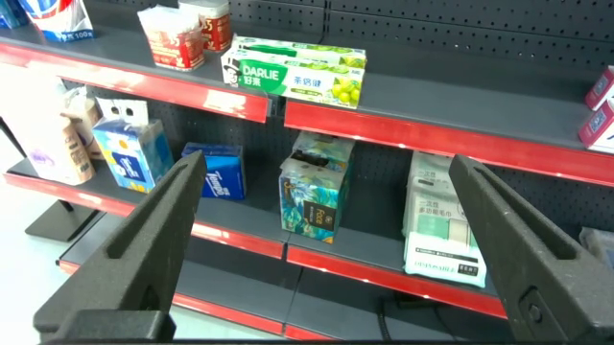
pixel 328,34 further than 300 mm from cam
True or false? true
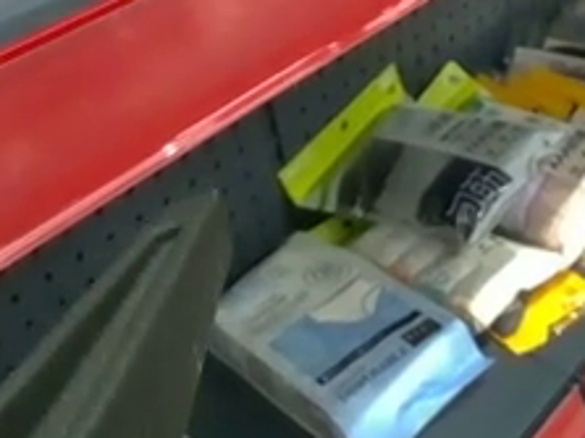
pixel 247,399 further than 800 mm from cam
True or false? false
